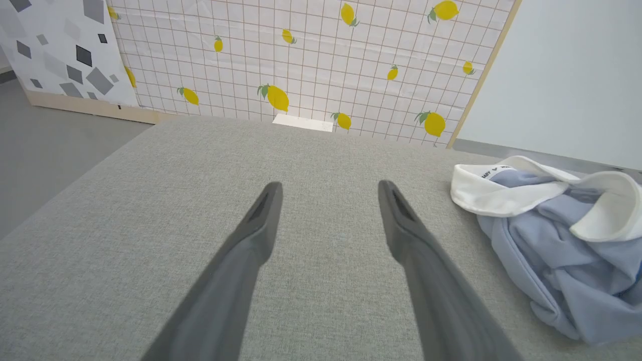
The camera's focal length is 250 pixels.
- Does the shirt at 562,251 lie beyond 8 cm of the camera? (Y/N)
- Y
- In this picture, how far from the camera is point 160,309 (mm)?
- 172 mm
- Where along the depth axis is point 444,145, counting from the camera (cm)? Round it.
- 95 cm
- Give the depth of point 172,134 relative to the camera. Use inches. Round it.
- 15 in
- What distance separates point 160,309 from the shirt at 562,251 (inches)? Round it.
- 12 in
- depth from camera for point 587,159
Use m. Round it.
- 1.11 m
